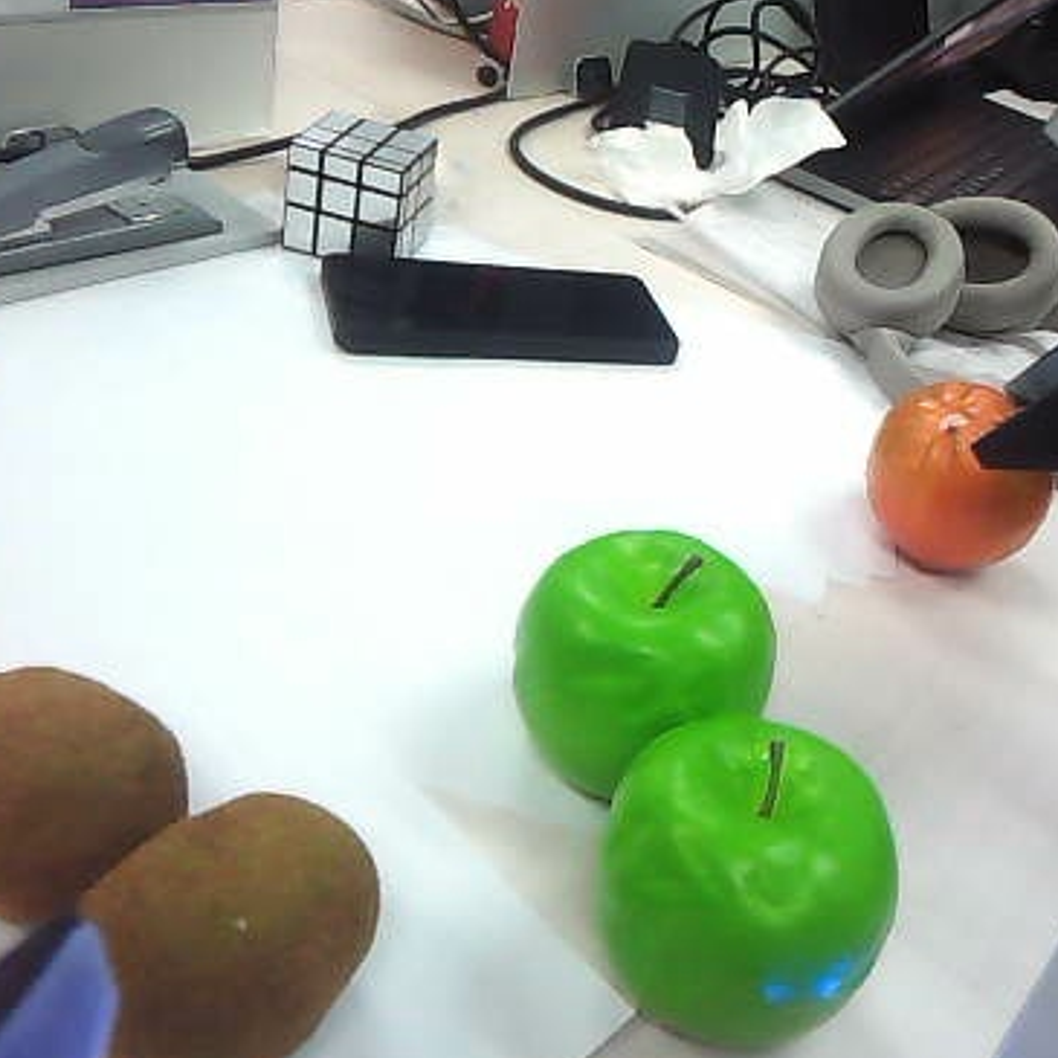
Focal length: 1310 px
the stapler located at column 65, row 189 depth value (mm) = 586
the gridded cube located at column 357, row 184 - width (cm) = 7.2
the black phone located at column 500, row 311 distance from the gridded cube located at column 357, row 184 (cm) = 9.5
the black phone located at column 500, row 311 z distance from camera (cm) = 63.8
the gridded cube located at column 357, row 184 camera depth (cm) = 64.6
